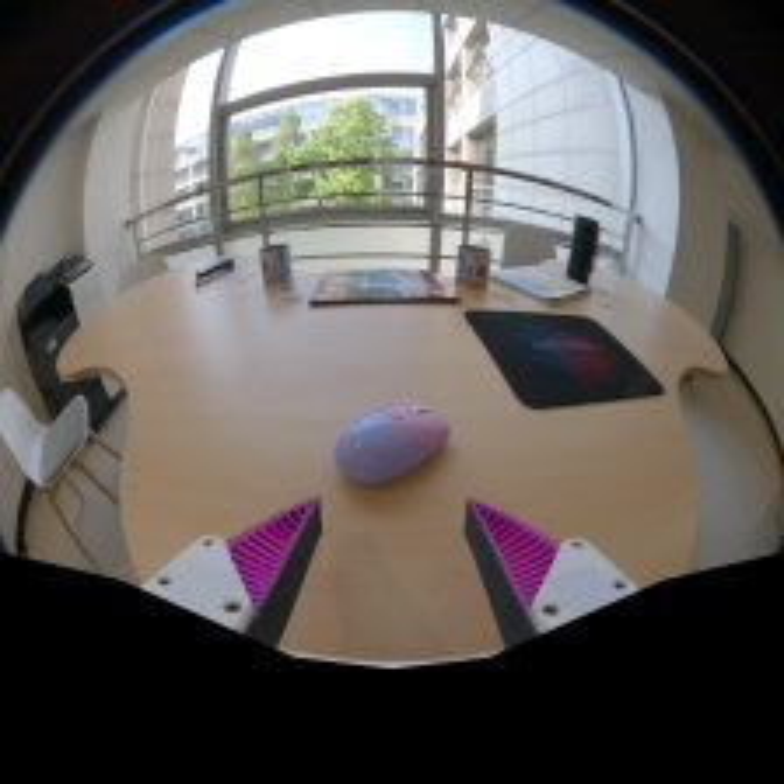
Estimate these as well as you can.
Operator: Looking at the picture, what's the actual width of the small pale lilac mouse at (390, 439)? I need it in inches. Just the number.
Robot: 2.2
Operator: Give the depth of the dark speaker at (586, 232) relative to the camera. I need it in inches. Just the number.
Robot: 25.7
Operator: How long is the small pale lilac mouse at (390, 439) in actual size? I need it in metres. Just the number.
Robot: 0.085
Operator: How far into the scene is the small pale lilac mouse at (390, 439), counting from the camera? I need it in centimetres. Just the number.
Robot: 23.0
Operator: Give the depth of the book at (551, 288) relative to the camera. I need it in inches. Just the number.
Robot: 24.4
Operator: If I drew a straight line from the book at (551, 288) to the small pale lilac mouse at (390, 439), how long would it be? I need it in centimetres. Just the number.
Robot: 60.6
